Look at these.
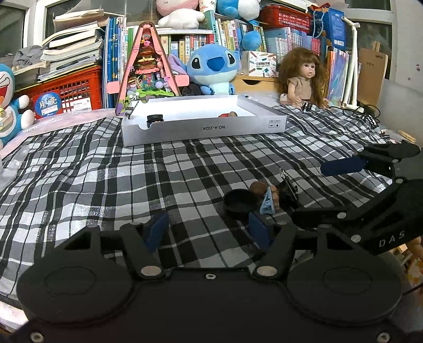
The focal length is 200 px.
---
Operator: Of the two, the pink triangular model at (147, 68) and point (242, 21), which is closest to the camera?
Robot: the pink triangular model at (147, 68)
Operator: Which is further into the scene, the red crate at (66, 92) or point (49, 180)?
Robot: the red crate at (66, 92)
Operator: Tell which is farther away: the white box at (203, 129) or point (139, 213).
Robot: the white box at (203, 129)
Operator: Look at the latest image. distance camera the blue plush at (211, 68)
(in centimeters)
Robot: 48.3 centimeters
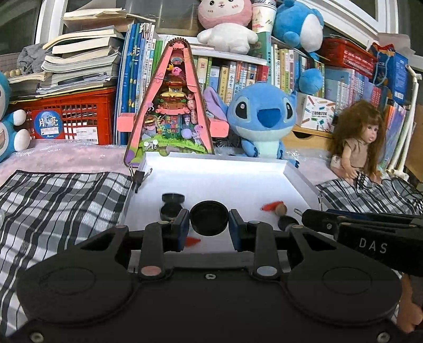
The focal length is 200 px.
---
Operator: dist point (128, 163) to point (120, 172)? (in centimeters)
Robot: 3.7 centimeters
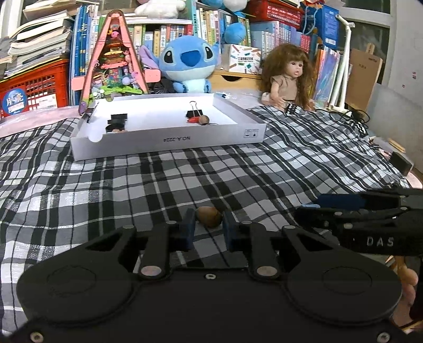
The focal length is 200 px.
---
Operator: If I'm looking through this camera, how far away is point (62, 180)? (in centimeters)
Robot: 18.8 centimeters
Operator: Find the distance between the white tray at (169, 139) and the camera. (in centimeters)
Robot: 26.4 centimeters
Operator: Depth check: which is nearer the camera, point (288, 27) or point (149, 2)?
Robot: point (149, 2)
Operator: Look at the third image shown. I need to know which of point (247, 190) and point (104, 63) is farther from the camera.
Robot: point (104, 63)
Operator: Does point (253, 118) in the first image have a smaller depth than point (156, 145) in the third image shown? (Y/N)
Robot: N
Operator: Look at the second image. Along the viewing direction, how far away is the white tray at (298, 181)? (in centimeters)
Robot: 36.5 centimeters
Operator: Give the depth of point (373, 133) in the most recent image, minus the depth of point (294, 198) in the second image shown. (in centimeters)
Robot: 24.4 centimeters
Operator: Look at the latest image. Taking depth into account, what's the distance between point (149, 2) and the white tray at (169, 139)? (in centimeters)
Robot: 54.7 centimeters
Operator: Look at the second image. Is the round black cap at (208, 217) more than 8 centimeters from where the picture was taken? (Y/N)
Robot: Y
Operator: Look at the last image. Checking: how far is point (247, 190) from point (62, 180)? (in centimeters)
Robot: 22.0 centimeters
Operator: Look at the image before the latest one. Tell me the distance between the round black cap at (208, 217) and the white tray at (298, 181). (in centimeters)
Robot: 26.9 centimeters
